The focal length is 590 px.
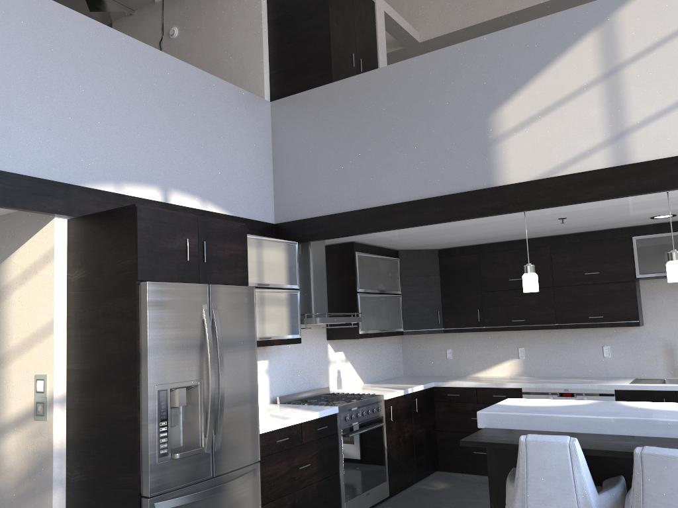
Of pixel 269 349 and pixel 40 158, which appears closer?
pixel 40 158

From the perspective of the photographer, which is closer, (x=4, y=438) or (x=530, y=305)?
(x=4, y=438)

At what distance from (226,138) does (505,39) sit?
221cm

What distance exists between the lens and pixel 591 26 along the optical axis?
3775mm

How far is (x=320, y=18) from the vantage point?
5021 mm

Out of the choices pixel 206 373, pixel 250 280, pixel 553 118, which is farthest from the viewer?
pixel 250 280

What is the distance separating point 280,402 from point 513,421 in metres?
2.08

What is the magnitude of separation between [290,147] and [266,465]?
2.63m

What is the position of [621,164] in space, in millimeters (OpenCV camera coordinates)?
(1743, -610, 3623)

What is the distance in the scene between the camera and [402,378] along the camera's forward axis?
21.3 ft

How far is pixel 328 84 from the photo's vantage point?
16.0 ft

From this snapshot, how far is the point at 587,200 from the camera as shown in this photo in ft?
12.1

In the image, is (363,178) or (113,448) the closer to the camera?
(113,448)

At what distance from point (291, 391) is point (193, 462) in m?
1.94

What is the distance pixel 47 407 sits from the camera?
3296mm

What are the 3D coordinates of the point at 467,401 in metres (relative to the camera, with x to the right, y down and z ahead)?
(1.26, 1.35, 5.75)

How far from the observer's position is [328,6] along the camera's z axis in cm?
498

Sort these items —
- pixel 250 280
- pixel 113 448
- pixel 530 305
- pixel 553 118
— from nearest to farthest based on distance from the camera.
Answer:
1. pixel 113 448
2. pixel 553 118
3. pixel 250 280
4. pixel 530 305

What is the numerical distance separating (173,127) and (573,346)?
4314 millimetres

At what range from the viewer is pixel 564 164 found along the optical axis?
12.5 feet

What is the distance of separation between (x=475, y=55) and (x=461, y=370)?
355 cm

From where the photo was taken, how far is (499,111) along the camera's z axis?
4.07 meters

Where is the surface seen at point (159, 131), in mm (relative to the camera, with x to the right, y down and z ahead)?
(-1249, -920, 4095)
